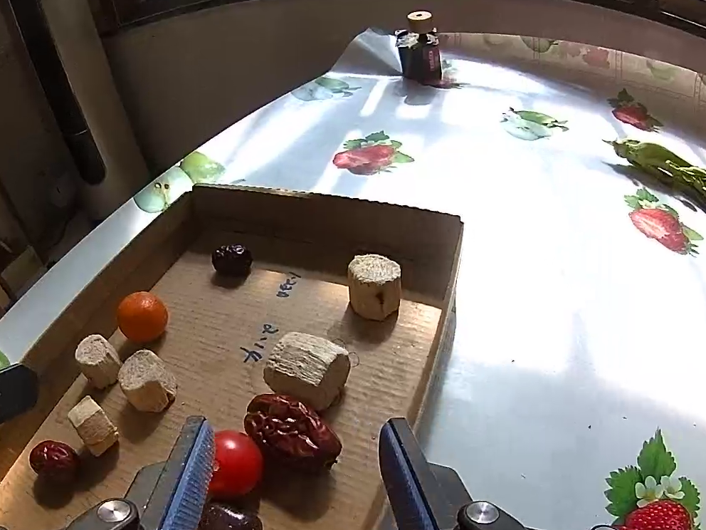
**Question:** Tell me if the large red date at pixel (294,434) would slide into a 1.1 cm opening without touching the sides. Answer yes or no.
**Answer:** No.

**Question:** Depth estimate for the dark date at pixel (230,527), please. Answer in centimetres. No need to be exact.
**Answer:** Close to 15 cm.

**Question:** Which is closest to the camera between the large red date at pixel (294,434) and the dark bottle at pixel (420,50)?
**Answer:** Looks like the large red date.

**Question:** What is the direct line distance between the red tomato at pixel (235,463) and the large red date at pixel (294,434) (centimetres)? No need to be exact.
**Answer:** Close to 3 cm.

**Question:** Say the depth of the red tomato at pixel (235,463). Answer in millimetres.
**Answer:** Roughly 162 mm.

